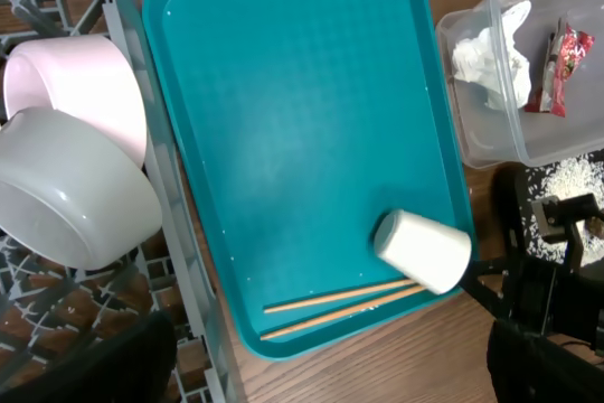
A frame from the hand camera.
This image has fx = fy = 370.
### How much more must the gripper move forward for its fingers to be level with the pink plate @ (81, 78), in centimetres? Format: JSON
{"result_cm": 17.1}

### How much more must the gripper move forward for its fingers to be level with the pale bowl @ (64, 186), in centimetres? Format: JSON
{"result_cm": 12.0}

### What's the lateral misalignment of the pink plate relative to the jaws, in centimetres? Format: JSON Use signs: + is right.
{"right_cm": -16.2}

### For alignment with the pale bowl, what lateral step should the arm take, in centimetres? Format: JSON Use signs: + is right.
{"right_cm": -15.5}

### Am I supposed to move up or down in my camera frame to point at the pink plate? Format: JSON
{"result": "up"}

